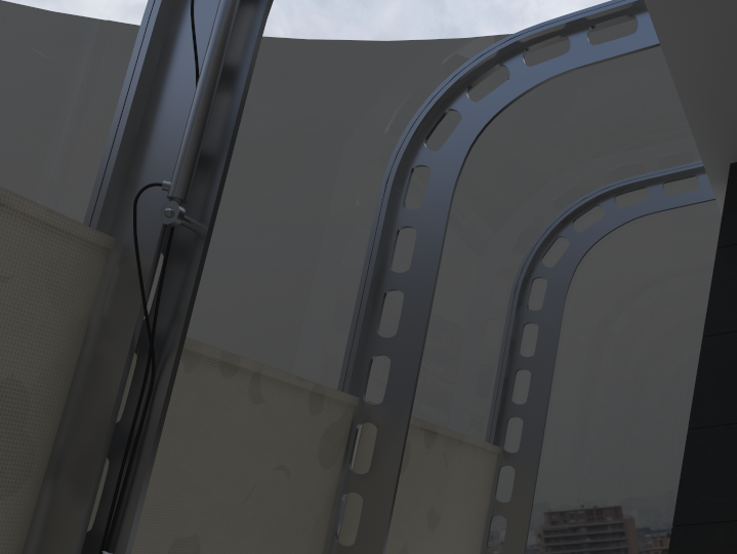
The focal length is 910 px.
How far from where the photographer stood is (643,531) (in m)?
5.10

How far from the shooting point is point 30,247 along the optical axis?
2.35 metres

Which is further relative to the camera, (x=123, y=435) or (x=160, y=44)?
(x=160, y=44)

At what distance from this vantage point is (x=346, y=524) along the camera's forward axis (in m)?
3.95

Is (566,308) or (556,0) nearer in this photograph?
(556,0)

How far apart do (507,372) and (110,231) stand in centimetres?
350

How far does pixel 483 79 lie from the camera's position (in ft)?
13.8

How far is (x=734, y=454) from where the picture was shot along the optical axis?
4246mm

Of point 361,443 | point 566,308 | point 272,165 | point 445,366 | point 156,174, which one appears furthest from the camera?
point 566,308

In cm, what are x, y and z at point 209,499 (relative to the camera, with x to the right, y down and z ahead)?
(-54, 75, 310)

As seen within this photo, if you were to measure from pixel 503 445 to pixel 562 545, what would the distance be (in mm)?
662

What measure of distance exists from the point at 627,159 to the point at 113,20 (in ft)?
11.5

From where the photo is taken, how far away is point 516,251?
5.58 meters

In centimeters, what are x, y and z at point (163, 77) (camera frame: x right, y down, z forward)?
(-62, -60, 273)

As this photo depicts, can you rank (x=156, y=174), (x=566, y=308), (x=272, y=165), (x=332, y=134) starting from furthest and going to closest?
1. (x=566, y=308)
2. (x=332, y=134)
3. (x=272, y=165)
4. (x=156, y=174)

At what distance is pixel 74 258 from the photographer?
2.48 m

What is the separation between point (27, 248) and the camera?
7.69 ft

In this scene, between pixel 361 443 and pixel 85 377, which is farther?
pixel 361 443

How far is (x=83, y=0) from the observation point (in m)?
2.52

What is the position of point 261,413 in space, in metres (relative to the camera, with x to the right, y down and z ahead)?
(-0.39, 0.50, 3.32)

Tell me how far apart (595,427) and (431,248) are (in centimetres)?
201

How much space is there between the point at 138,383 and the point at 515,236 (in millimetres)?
3351

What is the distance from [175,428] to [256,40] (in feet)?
4.06
